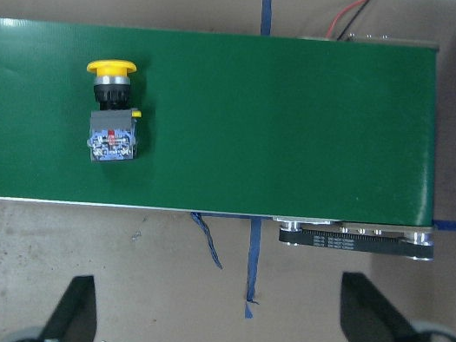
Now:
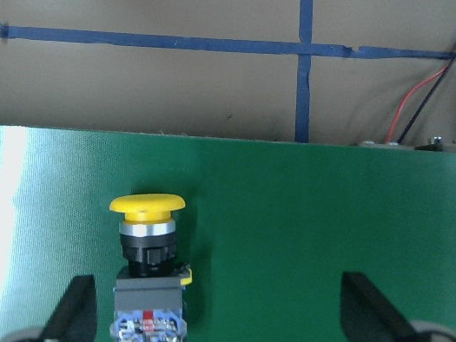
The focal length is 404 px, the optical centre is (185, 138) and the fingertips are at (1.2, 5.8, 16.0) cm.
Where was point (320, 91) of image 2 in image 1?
[279, 10]
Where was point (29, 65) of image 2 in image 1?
out of view
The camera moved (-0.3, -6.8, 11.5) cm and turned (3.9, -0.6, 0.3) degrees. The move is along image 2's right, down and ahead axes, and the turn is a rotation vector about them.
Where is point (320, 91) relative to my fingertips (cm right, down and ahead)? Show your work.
Match in image 1: (279, 10)
Lens distortion: small
With the camera's turn undone = (279, 10) rotated by (-3.9, 0.6, -0.3) degrees = (281, 39)
Parallax in y = 39 - 91 = -52 px
Pixels from centre = 39 - 138 = -99 px
Depth = (focal length * move down - pixels from centre * move ahead) / parallax = (404 * (-6.8) - (-99) * 11.5) / (-52) = (-2747.2 - (-1138.5)) / (-52) = -1608.7 / (-52) = 30.9 cm
Right of the camera = (x - centre x) * depth / focal length = (320 - 185) * 30.9 / 404 = 10.3 cm
Down from the camera = (y - centre y) * depth / focal length = (91 - 138) * 30.9 / 404 = -3.6 cm
From the fingertips = (right, down, depth) - fingertips = (10.3, -3.6, 30.9) - (1.2, 5.8, 16.0) = (9.1, -9.4, 14.9) cm
Between the fingers? no
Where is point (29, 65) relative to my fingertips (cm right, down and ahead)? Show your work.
Match in image 1: out of view, so can't triangulate
Depth by eye ≈ 31.3 cm
Right of the camera = (x - centre x) * depth / focal length = (29 - 185) * 31.3 / 404 = -12.1 cm
Down from the camera = (y - centre y) * depth / focal length = (65 - 138) * 31.3 / 404 = -5.7 cm
From the fingertips = (right, down, depth) - fingertips = (-12.1, -5.7, 31.3) - (1.2, 5.8, 16.0) = (-13.3, -11.5, 15.3) cm
Between the fingers? no
